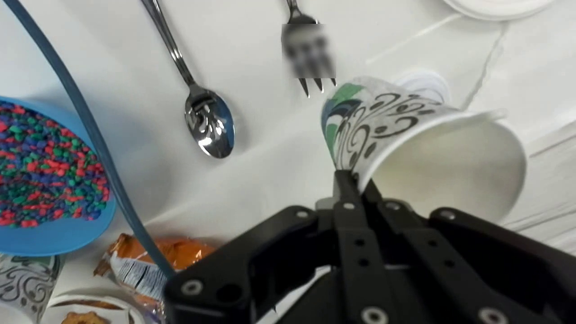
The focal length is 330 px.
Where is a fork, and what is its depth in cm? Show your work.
Position in the image: (304, 44)
Edge pixels: (284, 53), (325, 38)
Size in the image = √((325 - 284)² + (53 - 38)²) = 44 px
True size ≈ 4.3 cm
Depth = focal length · true size / size in the image = 330 · 4.3 / 44 = 32.2 cm
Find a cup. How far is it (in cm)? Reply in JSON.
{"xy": [438, 154], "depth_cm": 19.3}
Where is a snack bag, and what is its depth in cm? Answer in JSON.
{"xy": [127, 264], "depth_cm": 37.3}
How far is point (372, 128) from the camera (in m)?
0.162
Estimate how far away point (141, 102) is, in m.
0.342
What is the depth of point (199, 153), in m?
0.381
